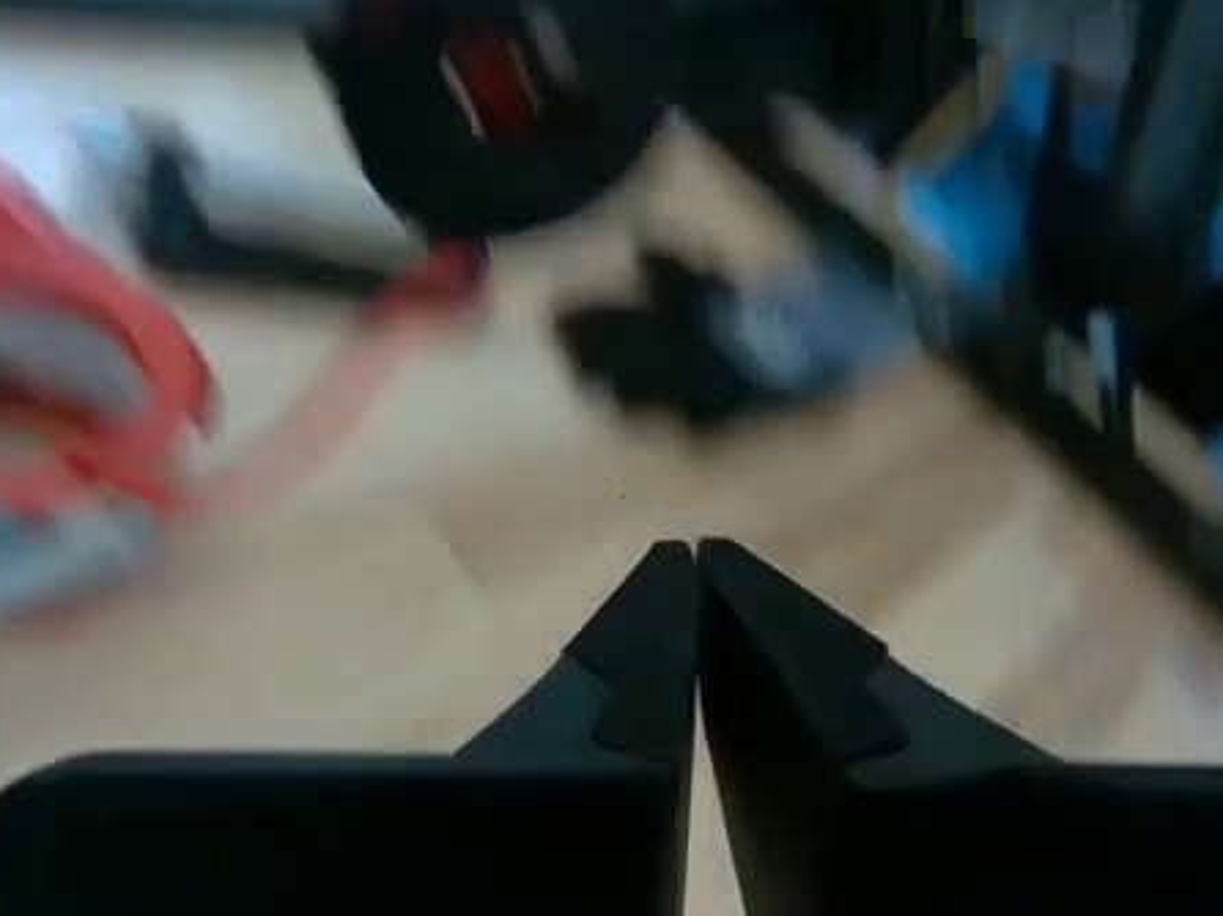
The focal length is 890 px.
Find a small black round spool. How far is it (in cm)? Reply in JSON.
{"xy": [475, 185], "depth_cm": 17.9}
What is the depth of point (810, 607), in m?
0.084
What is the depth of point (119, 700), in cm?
23.2
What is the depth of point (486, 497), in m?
0.331
